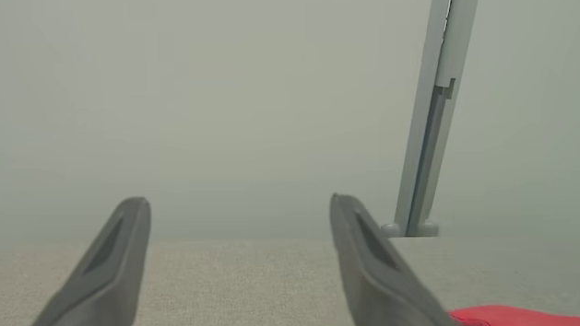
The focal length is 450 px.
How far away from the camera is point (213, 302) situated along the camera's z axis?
38.2 cm

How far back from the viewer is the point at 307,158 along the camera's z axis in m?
0.77

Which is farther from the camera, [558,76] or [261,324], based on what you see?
[558,76]

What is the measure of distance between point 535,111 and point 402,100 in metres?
0.24

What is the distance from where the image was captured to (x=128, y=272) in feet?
0.27

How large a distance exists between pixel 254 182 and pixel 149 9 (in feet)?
1.03

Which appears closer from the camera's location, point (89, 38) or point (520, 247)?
point (520, 247)

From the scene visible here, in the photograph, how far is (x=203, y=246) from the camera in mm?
493

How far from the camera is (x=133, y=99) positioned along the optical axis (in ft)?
2.22

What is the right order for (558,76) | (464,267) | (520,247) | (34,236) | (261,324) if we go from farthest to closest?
(558,76), (34,236), (520,247), (464,267), (261,324)

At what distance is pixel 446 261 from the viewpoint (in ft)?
1.59

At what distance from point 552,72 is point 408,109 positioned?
248mm

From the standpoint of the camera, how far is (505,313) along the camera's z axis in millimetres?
298

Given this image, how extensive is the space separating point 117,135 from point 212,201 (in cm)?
18.8

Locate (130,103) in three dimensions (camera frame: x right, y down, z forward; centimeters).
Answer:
(-24.4, -9.1, 67.7)

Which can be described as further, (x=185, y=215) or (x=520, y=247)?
(x=185, y=215)

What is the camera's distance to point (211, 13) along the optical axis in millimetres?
657

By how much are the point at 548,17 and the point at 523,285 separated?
19.92 inches

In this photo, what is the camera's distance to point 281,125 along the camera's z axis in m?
0.74

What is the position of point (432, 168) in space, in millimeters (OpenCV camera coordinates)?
(250, 10, 826)

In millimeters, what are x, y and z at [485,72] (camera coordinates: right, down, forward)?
(318, -148, 775)

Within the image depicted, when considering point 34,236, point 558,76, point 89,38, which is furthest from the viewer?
point 558,76

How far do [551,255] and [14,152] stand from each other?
28.99 inches
